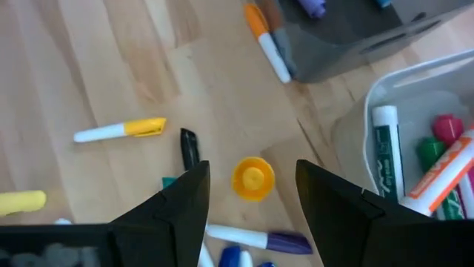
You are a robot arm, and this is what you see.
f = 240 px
Tell me how far into the scene the upright yellow highlighter marker at x=252, y=179 sits, measured from the camera.
[A] 0.162 m
[B] 0.099 m
-> B
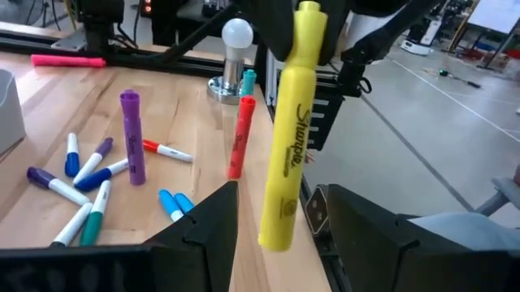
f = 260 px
Tell me how far into the scene the purple marker at x=132, y=146 sits, measured from the camera.
[A] 0.287 m
[B] 1.352 m
[C] 0.132 m
[D] 0.623 m
-> A
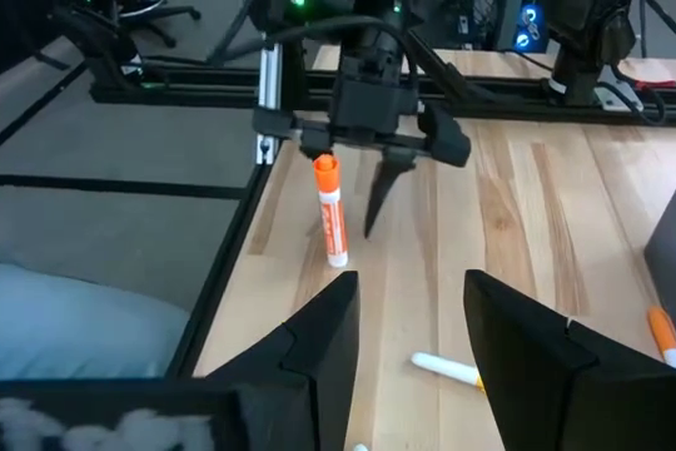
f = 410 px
Tell me how far into the scene the orange marker at x=332, y=214 sits, measured from the camera.
[A] 0.543 m
[B] 0.321 m
-> B
